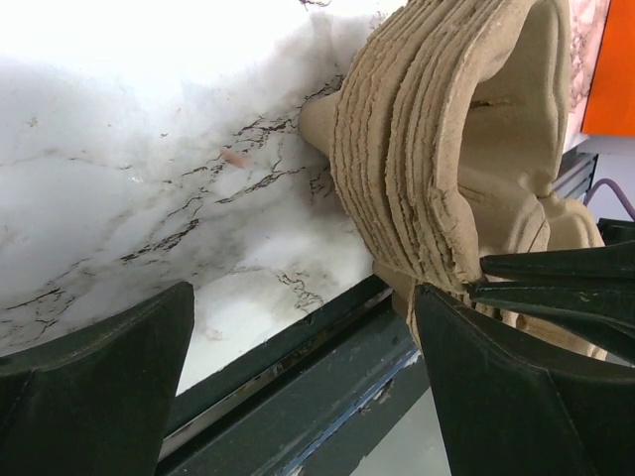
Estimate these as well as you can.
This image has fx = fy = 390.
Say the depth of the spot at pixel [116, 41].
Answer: 113 mm or so.
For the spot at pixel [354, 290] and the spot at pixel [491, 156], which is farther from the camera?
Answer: The spot at pixel [354, 290], it's more distant.
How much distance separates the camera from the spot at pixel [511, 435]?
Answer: Roughly 75 mm.
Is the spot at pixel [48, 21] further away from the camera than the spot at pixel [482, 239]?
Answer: no
